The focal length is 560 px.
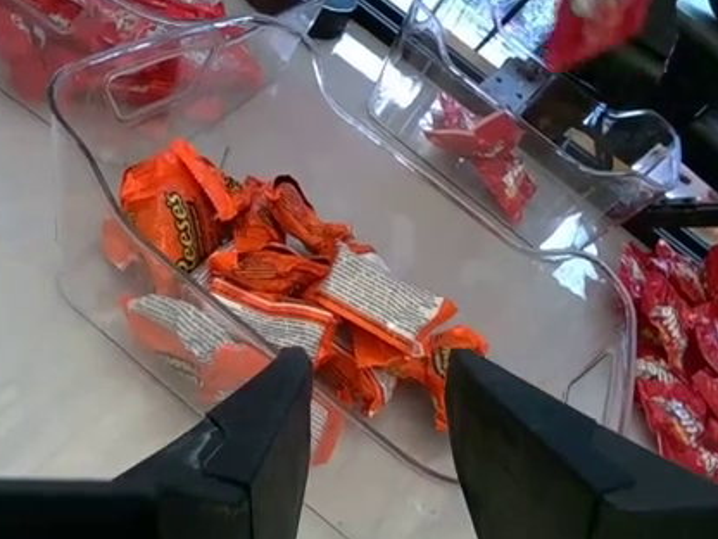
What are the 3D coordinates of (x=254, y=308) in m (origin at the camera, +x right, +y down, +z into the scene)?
(-0.052, 0.019, 0.272)

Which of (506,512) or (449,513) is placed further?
(449,513)

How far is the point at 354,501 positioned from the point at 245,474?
0.205m

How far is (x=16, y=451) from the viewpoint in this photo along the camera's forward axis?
0.208 metres

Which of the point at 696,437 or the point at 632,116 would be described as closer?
the point at 696,437

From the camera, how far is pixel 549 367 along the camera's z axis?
409 mm

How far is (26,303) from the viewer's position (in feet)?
0.810

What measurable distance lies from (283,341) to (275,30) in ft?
0.688

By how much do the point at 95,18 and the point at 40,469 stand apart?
0.674ft

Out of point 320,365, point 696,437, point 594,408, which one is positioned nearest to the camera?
point 594,408

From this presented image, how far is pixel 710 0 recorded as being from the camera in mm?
854

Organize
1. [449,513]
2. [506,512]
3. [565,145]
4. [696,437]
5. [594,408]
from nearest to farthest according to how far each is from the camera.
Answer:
[506,512]
[449,513]
[594,408]
[696,437]
[565,145]

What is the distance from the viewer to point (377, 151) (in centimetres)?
48.2

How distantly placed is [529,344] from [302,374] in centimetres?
35.0

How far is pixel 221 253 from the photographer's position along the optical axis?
274 mm

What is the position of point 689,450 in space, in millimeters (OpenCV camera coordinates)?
(233, 128, 413)

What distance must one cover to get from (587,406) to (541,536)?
0.675 feet

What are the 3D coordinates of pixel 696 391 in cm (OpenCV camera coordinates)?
(25.9, 9.5, 45.2)

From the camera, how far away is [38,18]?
0.284 m

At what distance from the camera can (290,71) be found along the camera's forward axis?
1.632ft

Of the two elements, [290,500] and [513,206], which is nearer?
[290,500]

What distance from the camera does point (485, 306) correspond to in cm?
41.8

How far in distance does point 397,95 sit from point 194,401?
34.3 cm
